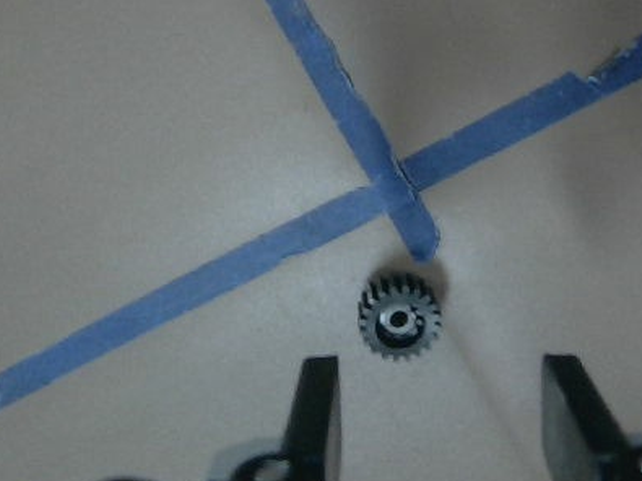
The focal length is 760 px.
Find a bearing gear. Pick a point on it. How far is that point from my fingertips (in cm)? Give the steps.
Where the fingertips would meet: at (439, 400), depth ~ 16.0 cm
Bearing gear: at (400, 316), depth ~ 23.3 cm
Forward = object depth - fingertip depth = 23.3 - 16.0 = 7.3 cm
Right of the fingertips ~ -0.7 cm
Down from the fingertips ~ 0.0 cm
Total distance = sqrt(forward**2 + right**2 + down**2) = sqrt(7.3**2 + (-0.7)**2 + 0.0**2) = 7.3 cm
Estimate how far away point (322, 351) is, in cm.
24.3
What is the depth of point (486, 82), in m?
0.220
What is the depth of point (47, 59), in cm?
23.6
